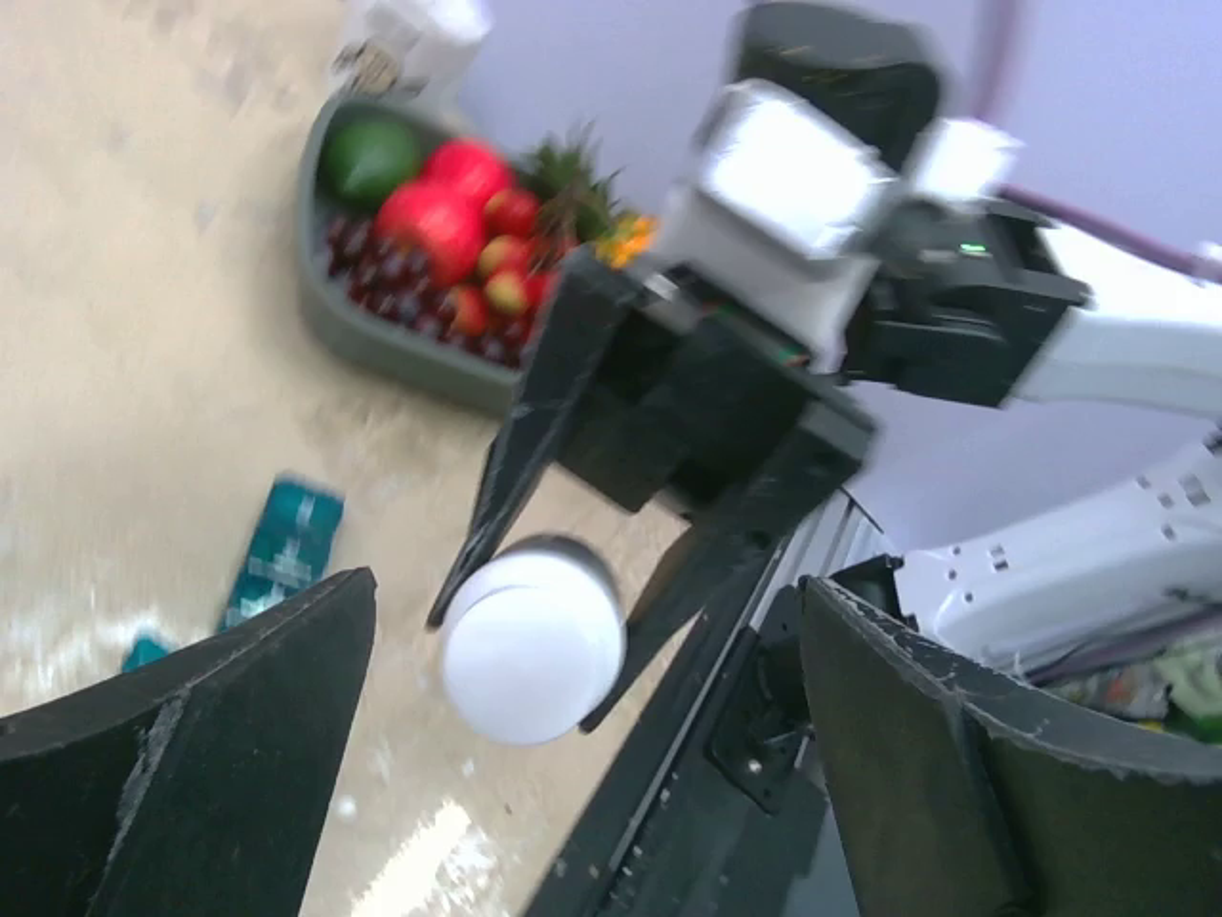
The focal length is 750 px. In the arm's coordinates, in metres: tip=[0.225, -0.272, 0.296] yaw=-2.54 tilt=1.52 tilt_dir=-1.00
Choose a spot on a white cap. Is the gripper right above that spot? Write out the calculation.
White cap: pixel (531, 635)
Where the gripper would land: (473, 666)
Gap right in the picture ≈ 0.010 m
Gap up in the picture ≈ 0.007 m
Picture right, in the arm's axes = (cos(yaw), sin(yaw)) = (cos(-2.54), sin(-2.54)) = (-0.824, -0.566)
Picture up, in the arm's axes = (-sin(yaw), cos(yaw)) = (0.566, -0.824)
Move = gap right × picture right + gap up × picture up = 0.010 × (-0.824, -0.566) + 0.007 × (0.566, -0.824) = (-0.004, -0.011) m
New position = tip + move = (0.225, -0.272) + (-0.004, -0.011) = (0.221, -0.283) m
Length of the move = √((-0.004)² + (-0.011)²) = 0.012 m
Lined up (within 0.02 m)? 0.012 < 0.02, so yes
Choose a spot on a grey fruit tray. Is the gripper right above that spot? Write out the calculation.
Grey fruit tray: pixel (434, 367)
Where the gripper would land: (473, 666)
Gap right in the picture ≈ 0.030 m, after correcting for the viewing angle (in raw pixels, the point is left of the landing spot)
Gap up in the picture ≈ 0.281 m
Picture right, in the arm's axes = (cos(yaw), sin(yaw)) = (cos(-2.54), sin(-2.54)) = (-0.824, -0.566)
Picture up, in the arm's axes = (-sin(yaw), cos(yaw)) = (0.566, -0.824)
Move = gap right × picture right + gap up × picture up = 0.030 × (-0.824, -0.566) + 0.281 × (0.566, -0.824) = (0.134, -0.249) m
New position = tip + move = (0.225, -0.272) + (0.134, -0.249) = (0.359, -0.521) m
Length of the move = √(0.134² + (-0.249)²) = 0.283 m
Lined up (within 0.02 m)? 0.283 ≥ 0.02, so no
